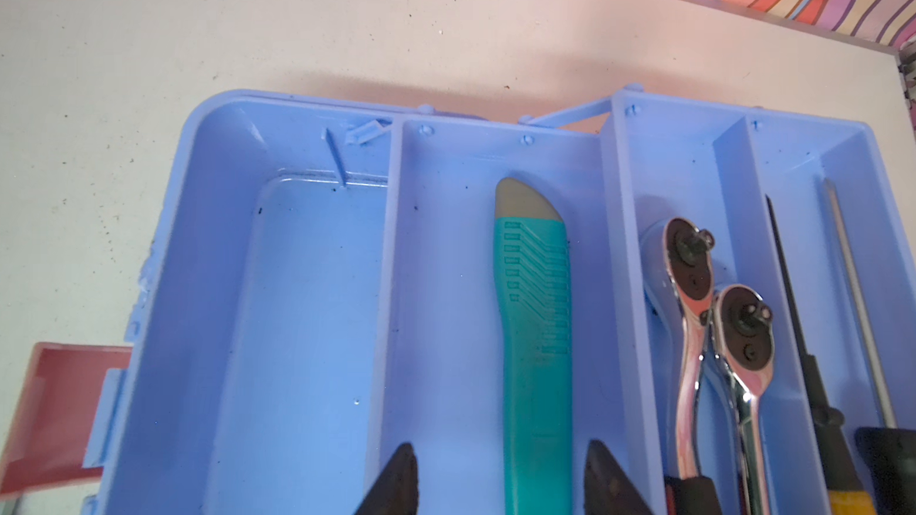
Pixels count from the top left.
**Question:** Between the teal utility knife at (530, 234) and the thin screwdriver at (898, 451), which has the larger pixel column number, counting from the image's left edge: the thin screwdriver at (898, 451) or the teal utility knife at (530, 234)?
**Answer:** the thin screwdriver

**Question:** Drawing a vertical divider line midway between the thin screwdriver at (898, 451) and the teal utility knife at (530, 234), which side of it is the teal utility knife at (530, 234) on, left or right?
**Answer:** left

**Question:** Which has less clearance from the photo's top edge, the teal utility knife at (530, 234) or the thin screwdriver at (898, 451)?
**Answer:** the teal utility knife

